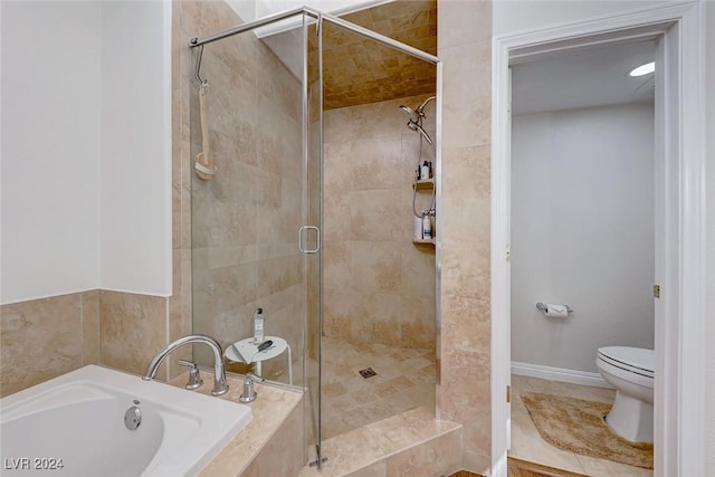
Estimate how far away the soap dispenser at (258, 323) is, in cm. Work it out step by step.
Opposite edges: (259, 307), (258, 343)
Actual span ≈ 17.9 cm
Apparent span = √((259 - 258)² + (343 - 307)²) = 36 px
Focal length ≈ 280 px
Distance from the camera = focal length · actual span / apparent span = 280 · 17.9 / 36 = 139.2 cm
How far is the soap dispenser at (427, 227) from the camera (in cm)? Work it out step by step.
Opposite edges: (426, 215), (427, 239)
Actual span ≈ 20.3 cm
Apparent span = √((427 - 426)² + (239 - 215)²) = 24 px
Distance from the camera = focal length · actual span / apparent span = 280 · 20.3 / 24 = 236.8 cm
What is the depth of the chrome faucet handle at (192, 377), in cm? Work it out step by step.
Opposite edges: (186, 360), (194, 390)
Actual span ≈ 12.9 cm
Apparent span = √((194 - 186)² + (390 - 360)²) = 31 px
Distance from the camera = focal length · actual span / apparent span = 280 · 12.9 / 31 = 116.5 cm
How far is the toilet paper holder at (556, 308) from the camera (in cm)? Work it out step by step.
Opposite edges: (536, 306), (573, 310)
Actual span ≈ 30.1 cm
Apparent span = √((573 - 536)² + (310 - 306)²) = 37 px
Distance from the camera = focal length · actual span / apparent span = 280 · 30.1 / 37 = 227.8 cm
